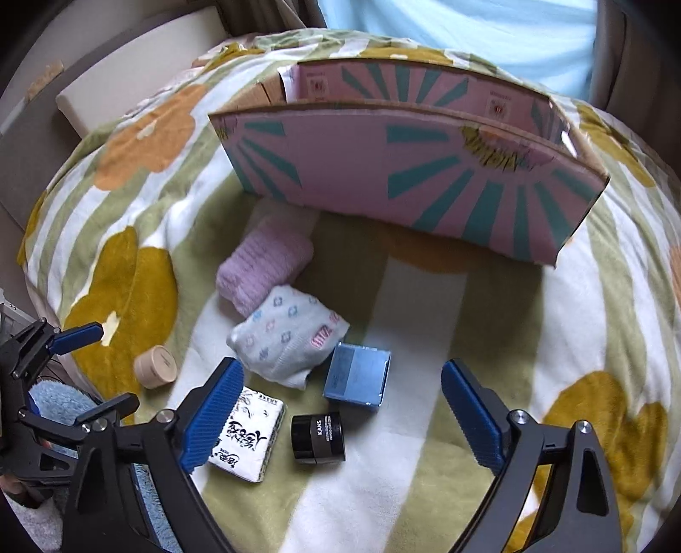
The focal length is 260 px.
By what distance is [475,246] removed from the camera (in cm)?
19.4

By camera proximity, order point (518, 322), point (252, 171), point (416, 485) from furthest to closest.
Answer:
1. point (252, 171)
2. point (518, 322)
3. point (416, 485)

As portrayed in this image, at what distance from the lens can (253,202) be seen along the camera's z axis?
24.4 centimetres

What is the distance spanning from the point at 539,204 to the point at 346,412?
0.192 m

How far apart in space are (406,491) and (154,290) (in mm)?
280

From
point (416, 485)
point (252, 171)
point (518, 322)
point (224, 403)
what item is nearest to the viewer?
point (224, 403)

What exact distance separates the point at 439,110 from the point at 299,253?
141mm

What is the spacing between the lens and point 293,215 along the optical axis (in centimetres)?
23.1

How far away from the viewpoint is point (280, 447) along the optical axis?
0.503 ft

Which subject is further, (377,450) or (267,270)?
(267,270)

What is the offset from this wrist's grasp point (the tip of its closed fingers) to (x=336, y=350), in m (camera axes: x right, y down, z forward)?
(-0.005, 0.003, 0.036)

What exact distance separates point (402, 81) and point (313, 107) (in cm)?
16.6

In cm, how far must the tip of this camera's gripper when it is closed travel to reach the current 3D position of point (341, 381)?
3.3

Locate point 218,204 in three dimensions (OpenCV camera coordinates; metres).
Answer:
(-0.134, -0.090, 0.248)

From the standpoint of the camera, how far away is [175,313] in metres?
0.210

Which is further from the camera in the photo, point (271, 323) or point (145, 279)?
point (145, 279)

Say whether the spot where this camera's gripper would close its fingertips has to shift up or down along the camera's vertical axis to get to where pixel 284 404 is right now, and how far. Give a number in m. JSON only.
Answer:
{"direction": "down", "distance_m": 0.042}

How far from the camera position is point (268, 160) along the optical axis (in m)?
0.196

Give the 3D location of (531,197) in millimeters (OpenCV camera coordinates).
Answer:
(122, -59, 131)

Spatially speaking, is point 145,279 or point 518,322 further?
point 145,279

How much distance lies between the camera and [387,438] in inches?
5.99

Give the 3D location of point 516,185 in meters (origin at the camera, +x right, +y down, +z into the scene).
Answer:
(0.109, -0.065, 0.130)

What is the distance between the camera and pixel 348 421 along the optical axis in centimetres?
16.1

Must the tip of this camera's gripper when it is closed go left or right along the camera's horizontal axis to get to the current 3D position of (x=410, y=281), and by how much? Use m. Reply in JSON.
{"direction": "right", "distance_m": 0.050}

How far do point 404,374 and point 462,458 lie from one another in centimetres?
7.5

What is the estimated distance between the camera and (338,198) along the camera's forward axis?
0.205 meters

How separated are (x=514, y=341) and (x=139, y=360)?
0.301m
